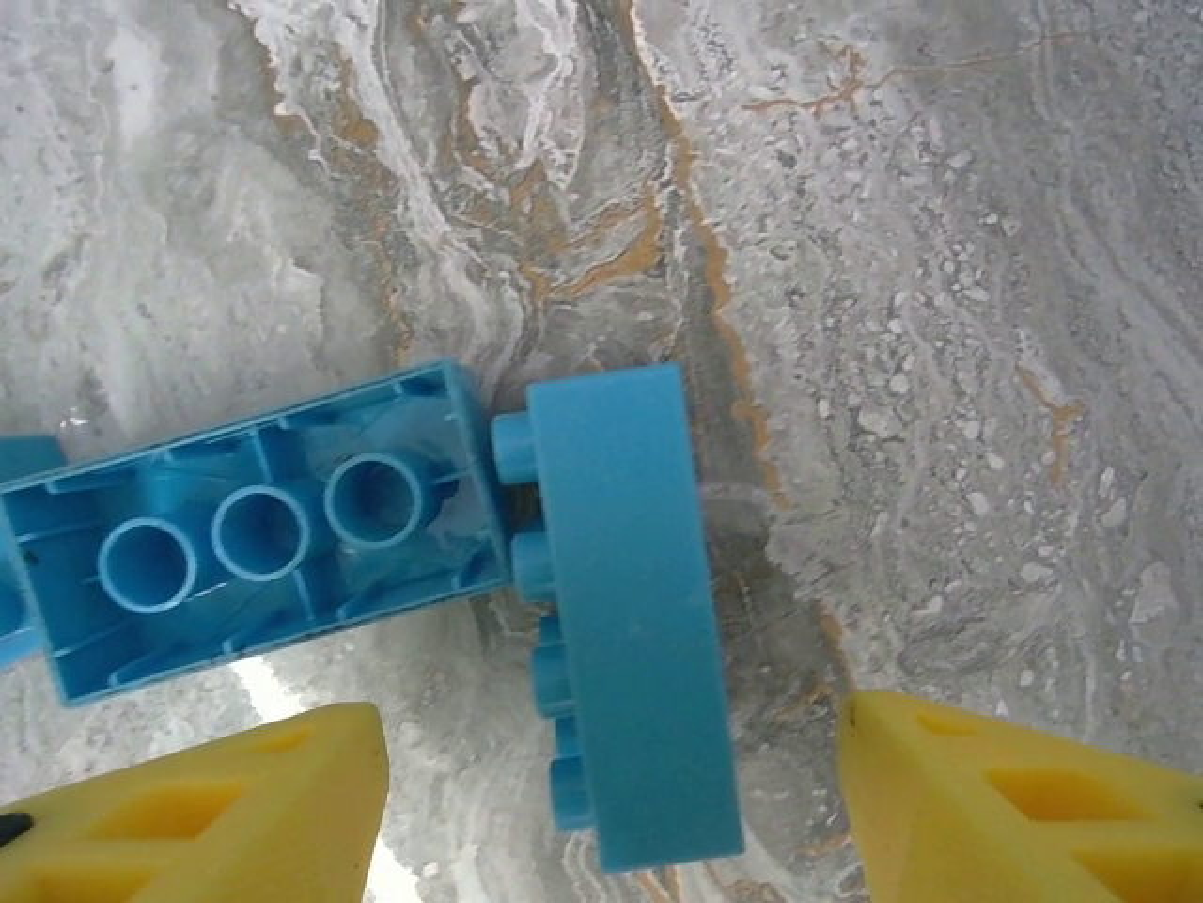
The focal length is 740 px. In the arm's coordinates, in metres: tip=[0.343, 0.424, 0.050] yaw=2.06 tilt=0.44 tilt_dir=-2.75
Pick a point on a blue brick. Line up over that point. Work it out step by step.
Blue brick: pixel (630, 631)
Spot straight below the gripper: (612, 730)
Error right in the image ≈ 0.003 m
Error up in the image ≈ 0.013 m
Image right, in the arm's axes = (cos(yaw), sin(yaw)) = (cos(2.06), sin(2.06)) = (-0.470, 0.883)
Image up, in the arm's axes = (-sin(yaw), cos(yaw)) = (-0.883, -0.470)
Move = error right · image right + error up · image up = 0.003 · (-0.470, 0.883) + 0.013 · (-0.883, -0.470) = (-0.013, -0.003) m
Target = tip + move = (0.343, 0.424) + (-0.013, -0.003) = (0.330, 0.421) m
Length of the move = √((-0.013)² + (-0.003)²) = 0.013 m
Lined up to begin with (within 0.02 m)? 0.013 < 0.02, so yes
